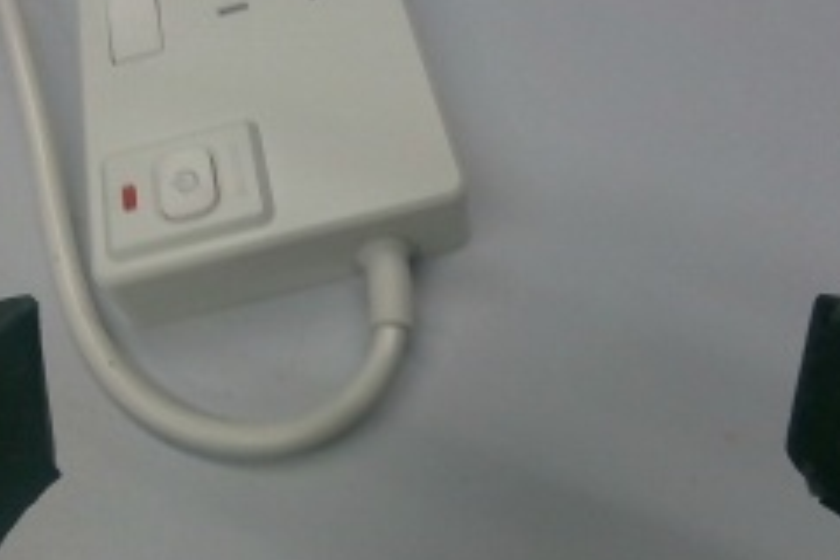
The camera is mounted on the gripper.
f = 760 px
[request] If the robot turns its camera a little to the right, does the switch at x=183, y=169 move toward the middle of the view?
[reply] no
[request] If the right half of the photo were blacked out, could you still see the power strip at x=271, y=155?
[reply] yes
